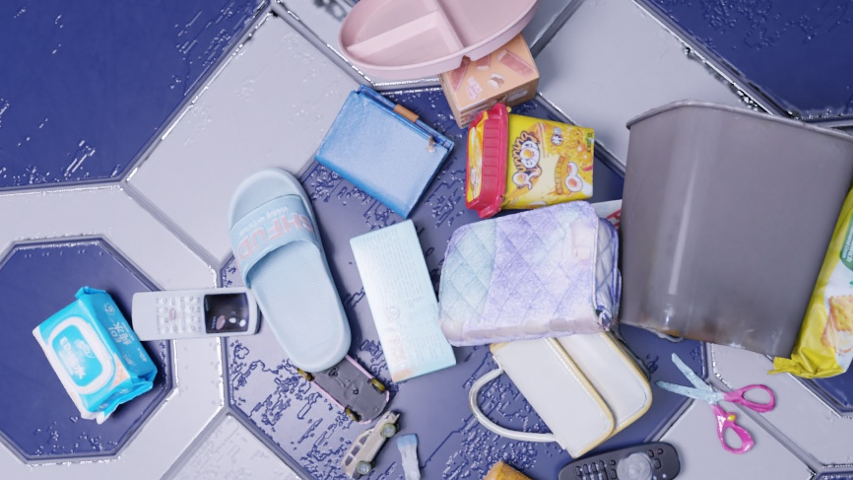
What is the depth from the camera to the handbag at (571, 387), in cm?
100.0
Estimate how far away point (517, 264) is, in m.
0.916
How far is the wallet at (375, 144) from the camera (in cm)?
103.5
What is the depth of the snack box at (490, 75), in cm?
99.9
